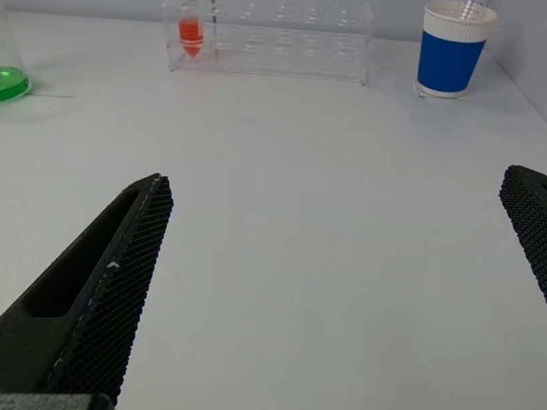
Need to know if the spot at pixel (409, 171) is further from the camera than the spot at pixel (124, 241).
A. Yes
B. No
A
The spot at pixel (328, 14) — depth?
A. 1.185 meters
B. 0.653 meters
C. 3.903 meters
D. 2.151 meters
B
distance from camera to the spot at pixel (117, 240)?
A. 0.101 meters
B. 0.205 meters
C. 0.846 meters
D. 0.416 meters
A
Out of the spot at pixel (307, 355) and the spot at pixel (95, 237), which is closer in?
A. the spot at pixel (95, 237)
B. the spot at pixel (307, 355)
A
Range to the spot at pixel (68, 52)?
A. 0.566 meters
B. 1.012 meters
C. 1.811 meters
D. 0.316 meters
A
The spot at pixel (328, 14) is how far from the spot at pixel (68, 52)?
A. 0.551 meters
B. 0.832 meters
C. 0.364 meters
C
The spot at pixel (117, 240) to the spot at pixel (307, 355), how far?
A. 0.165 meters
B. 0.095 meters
A
